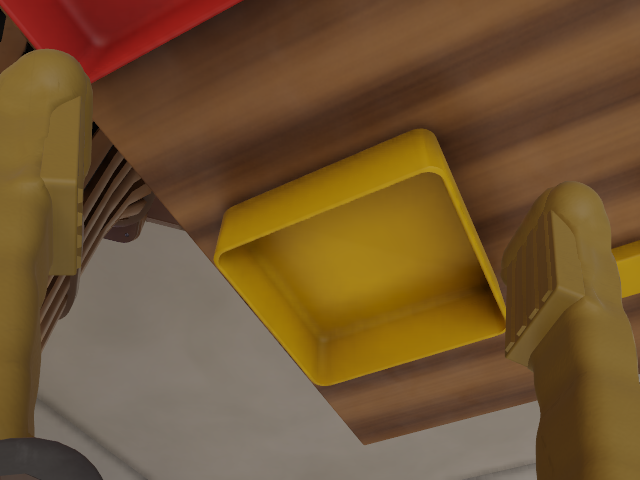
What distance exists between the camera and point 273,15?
0.287 m

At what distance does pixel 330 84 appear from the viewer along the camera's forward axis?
1.015 ft

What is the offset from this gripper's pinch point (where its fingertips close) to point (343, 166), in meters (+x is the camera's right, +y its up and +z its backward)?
(0.014, 0.026, -0.193)

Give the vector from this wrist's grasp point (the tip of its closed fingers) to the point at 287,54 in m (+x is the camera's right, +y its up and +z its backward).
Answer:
(-0.017, 0.080, -0.164)

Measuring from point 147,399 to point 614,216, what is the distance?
168.6 centimetres

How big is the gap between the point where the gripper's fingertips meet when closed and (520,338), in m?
0.057

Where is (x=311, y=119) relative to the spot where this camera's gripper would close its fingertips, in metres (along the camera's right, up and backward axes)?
(-0.005, 0.051, -0.188)

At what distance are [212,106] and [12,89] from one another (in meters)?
0.218

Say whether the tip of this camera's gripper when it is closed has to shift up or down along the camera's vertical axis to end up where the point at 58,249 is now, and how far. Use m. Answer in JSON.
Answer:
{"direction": "down", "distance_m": 0.018}

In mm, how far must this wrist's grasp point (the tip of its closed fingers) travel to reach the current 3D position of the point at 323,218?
228

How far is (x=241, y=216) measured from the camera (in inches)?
13.44

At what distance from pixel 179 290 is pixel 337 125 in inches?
48.92

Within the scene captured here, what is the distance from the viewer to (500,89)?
1.017 feet

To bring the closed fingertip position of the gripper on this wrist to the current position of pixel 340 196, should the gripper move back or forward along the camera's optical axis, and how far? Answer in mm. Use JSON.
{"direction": "forward", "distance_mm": 172}

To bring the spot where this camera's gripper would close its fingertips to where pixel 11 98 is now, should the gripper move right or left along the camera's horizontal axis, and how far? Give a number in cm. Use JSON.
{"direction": "left", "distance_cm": 5.6}

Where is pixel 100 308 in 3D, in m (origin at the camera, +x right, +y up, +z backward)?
(-0.587, -0.183, -1.540)

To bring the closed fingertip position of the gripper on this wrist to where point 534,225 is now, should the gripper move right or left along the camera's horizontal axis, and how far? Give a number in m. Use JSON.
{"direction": "right", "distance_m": 0.050}

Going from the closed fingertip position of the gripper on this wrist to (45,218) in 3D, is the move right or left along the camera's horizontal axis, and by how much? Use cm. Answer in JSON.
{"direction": "left", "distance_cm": 4.2}

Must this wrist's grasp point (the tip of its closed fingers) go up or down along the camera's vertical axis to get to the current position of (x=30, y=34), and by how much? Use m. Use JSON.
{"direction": "up", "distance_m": 0.073}

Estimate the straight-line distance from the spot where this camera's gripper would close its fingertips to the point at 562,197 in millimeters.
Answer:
55
